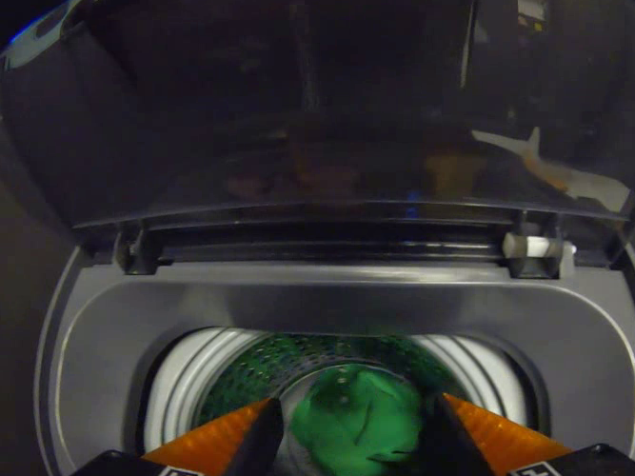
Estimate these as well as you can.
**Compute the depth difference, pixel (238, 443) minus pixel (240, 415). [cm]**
-2.8 cm

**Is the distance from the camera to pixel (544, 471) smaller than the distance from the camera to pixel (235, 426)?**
Yes

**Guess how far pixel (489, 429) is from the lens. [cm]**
8.7 cm

